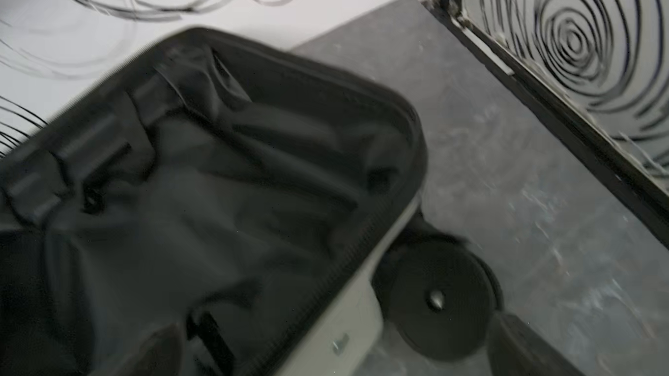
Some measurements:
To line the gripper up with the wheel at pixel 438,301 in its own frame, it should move 0.06 m right and 0.06 m down.
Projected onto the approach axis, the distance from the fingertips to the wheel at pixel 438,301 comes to 0.06 m.
